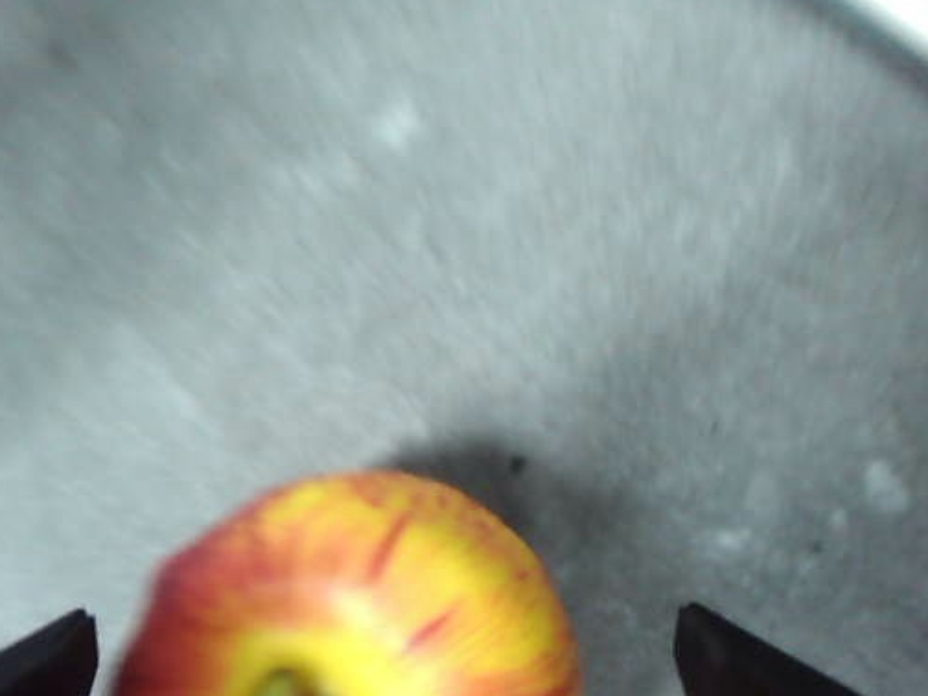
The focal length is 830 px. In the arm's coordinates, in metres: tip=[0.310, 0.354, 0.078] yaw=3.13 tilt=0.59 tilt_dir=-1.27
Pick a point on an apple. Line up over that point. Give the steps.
Apple: at (345, 685)
Where the gripper would land: (393, 633)
Error right in the picture ~ -0.002 m
Error up in the picture ~ -0.006 m
Picture right, in the arm's axes = (cos(yaw), sin(yaw)) = (cos(3.13), sin(3.13)) = (-1.000, 0.012)
Picture up, in the arm's axes = (-sin(yaw), cos(yaw)) = (-0.012, -1.000)
Move = error right * picture right + error up * picture up = -0.002 * (-1.000, 0.012) + (-0.006) * (-0.012, -1.000) = (0.002, 0.006) m
Target = tip + move = (0.310, 0.354) + (0.002, 0.006) = (0.312, 0.360) m
Distance to move = sqrt(0.002**2 + 0.006**2) = 0.006 m
Lined up already (within 0.02 m)? 0.006 < 0.02, so yes
